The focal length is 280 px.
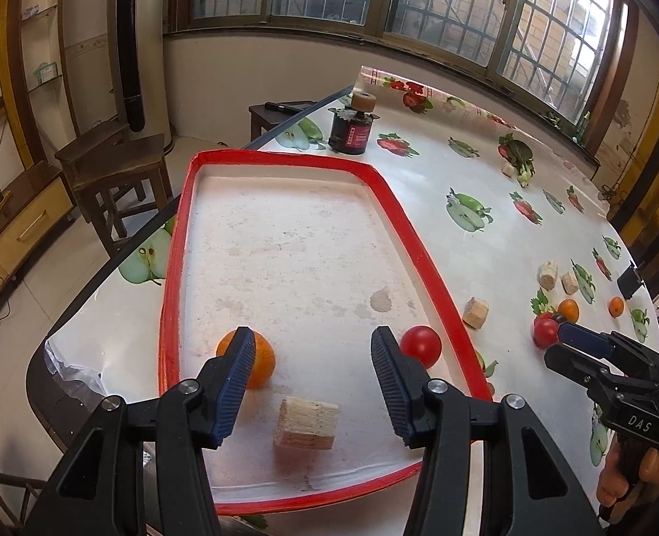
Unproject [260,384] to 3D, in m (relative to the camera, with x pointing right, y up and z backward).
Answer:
(-0.040, -0.069, -0.149)

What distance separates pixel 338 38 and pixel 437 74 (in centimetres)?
52.1

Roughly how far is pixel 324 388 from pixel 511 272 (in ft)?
0.894

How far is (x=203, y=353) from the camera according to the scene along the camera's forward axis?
161mm

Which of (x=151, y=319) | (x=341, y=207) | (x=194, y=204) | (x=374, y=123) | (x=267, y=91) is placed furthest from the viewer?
(x=267, y=91)

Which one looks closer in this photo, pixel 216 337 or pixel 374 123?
pixel 216 337

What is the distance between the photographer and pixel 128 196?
1.261 metres

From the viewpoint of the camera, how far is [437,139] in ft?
1.683

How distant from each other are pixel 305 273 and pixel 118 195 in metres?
1.539

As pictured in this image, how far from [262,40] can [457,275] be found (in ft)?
5.290

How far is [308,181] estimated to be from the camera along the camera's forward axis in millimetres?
305

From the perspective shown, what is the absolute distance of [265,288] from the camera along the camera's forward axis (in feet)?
0.673

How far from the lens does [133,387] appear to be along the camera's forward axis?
0.136 m

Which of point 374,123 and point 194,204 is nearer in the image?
point 194,204

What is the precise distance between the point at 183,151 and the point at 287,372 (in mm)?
2016

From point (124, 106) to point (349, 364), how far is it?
1950 millimetres

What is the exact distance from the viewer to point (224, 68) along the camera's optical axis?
51.08 inches

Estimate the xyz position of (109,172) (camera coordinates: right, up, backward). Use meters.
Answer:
(-0.772, 0.336, -0.703)

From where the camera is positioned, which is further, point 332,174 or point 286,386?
point 332,174

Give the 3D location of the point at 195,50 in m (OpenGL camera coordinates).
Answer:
(-0.843, 1.402, -1.214)

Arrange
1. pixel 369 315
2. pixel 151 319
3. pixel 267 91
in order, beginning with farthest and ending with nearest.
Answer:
pixel 267 91 > pixel 369 315 > pixel 151 319

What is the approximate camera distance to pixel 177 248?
17.9 centimetres

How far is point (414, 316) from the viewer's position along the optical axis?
0.227 metres
